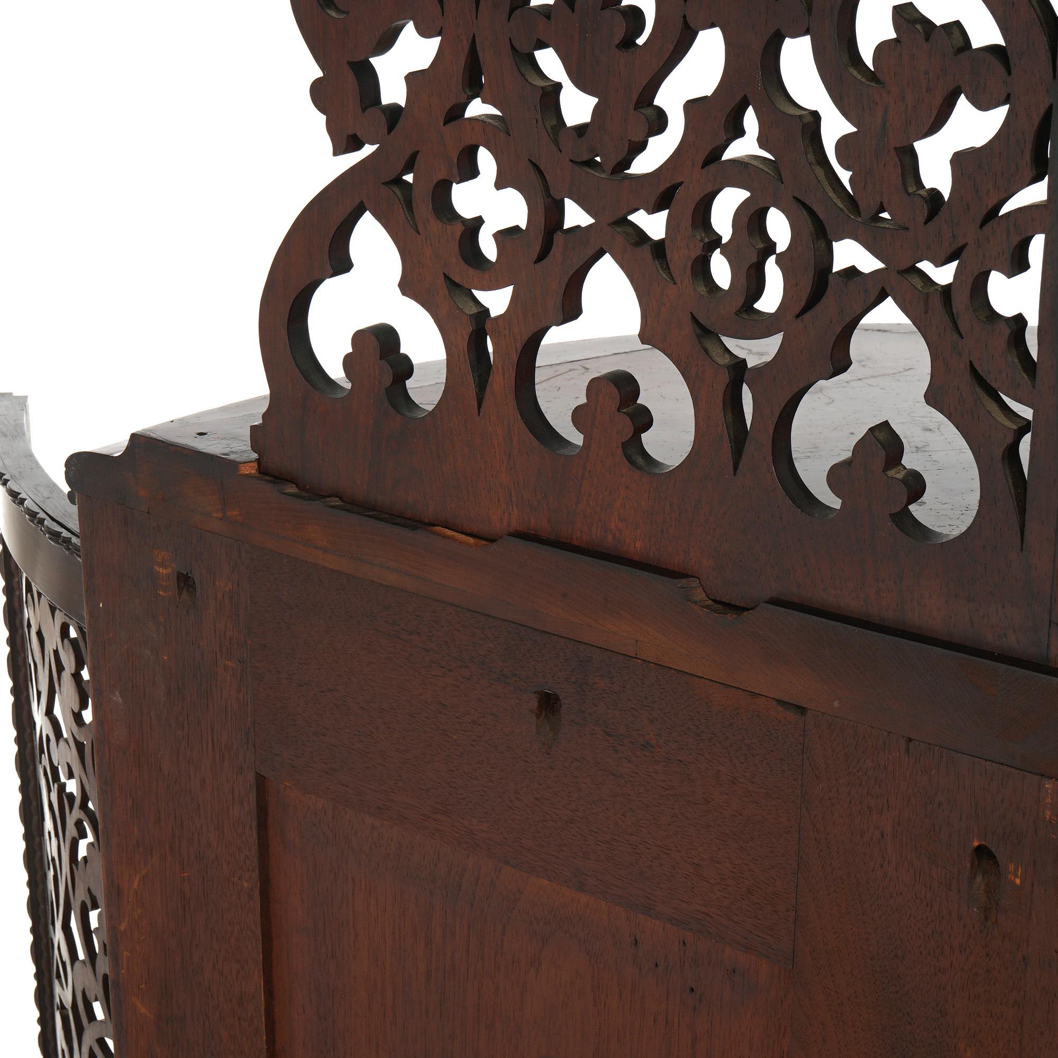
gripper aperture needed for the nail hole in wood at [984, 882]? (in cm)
1.3 cm
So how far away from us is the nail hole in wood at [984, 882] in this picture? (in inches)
42.3 in
